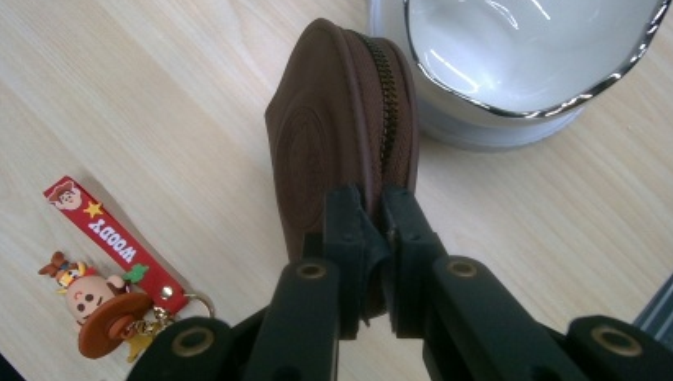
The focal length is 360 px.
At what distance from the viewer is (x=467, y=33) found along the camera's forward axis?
249 mm

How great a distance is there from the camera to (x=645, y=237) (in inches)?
10.08

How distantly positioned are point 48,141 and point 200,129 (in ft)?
0.329

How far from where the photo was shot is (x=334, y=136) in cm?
12.8

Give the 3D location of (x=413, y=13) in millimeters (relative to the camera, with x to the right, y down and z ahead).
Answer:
(52, -120, 240)

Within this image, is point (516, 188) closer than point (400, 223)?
No

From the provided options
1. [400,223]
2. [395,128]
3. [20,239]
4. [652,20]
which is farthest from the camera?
[20,239]

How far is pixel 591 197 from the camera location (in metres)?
0.256

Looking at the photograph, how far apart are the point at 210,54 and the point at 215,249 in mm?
135

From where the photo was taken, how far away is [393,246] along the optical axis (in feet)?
0.268

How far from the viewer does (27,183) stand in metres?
0.230

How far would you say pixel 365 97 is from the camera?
122 millimetres

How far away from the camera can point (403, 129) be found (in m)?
0.130

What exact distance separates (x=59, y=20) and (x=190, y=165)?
0.139 metres

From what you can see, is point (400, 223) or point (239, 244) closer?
point (400, 223)

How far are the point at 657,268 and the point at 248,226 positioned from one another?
29.0 centimetres

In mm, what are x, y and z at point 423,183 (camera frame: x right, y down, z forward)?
(60, -5, 247)

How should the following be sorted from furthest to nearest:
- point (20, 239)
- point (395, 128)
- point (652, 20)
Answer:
1. point (20, 239)
2. point (652, 20)
3. point (395, 128)

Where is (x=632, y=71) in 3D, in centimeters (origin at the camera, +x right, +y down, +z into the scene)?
(22.7, -9.2, 27.2)

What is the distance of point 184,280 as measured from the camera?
0.752 ft

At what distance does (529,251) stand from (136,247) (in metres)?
0.261

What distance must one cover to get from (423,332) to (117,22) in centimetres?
28.4
